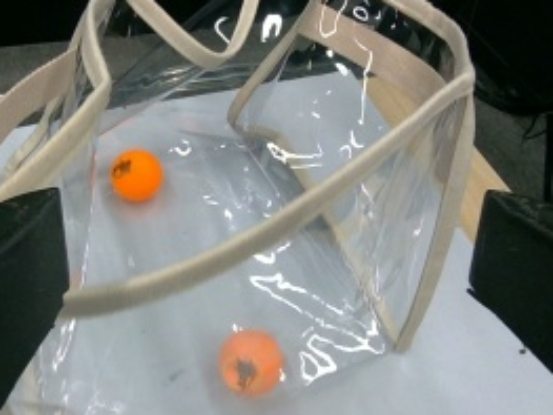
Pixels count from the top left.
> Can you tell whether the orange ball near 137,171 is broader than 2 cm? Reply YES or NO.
YES.
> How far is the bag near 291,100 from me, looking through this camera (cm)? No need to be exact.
About 45 cm from the camera.
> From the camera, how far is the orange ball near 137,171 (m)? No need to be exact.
0.35 m or so.
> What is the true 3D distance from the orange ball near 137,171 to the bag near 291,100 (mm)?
I get 183 mm.
